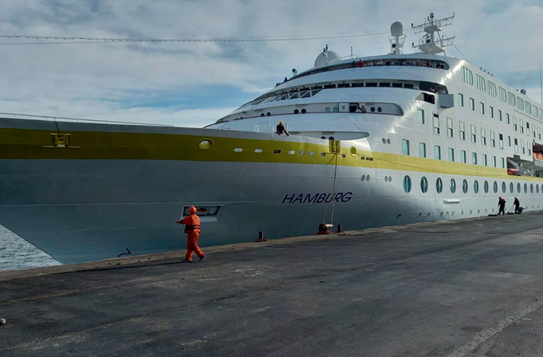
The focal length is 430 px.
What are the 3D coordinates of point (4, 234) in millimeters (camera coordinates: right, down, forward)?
(-27763, 5811, 44297)

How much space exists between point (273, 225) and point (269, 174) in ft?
6.28

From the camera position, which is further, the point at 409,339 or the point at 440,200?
the point at 440,200

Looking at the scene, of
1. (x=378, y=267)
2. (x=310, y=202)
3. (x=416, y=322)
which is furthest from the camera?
(x=310, y=202)

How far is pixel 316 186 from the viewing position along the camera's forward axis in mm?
14171

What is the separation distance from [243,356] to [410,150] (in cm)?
1624

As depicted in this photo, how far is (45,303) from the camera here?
6.27m

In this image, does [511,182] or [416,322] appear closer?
[416,322]

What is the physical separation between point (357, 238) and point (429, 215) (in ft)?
24.8

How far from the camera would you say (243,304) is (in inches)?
243

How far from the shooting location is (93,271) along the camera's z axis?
8.82m

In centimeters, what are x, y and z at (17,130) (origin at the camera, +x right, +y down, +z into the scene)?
(-579, -109, 964)

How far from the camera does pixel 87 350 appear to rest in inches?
173

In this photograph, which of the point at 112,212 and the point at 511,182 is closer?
the point at 112,212

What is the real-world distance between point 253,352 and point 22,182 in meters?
8.12

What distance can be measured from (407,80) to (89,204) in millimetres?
16611

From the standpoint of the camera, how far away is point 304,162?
13.7 m

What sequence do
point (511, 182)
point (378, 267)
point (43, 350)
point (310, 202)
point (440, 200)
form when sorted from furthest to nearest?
1. point (511, 182)
2. point (440, 200)
3. point (310, 202)
4. point (378, 267)
5. point (43, 350)

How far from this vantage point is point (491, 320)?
5.22 meters

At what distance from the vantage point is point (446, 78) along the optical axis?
77.3 feet

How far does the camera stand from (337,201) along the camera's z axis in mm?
15239

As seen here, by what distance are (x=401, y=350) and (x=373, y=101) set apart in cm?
1559

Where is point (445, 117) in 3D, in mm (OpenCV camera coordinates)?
(9053, -3164, 22604)
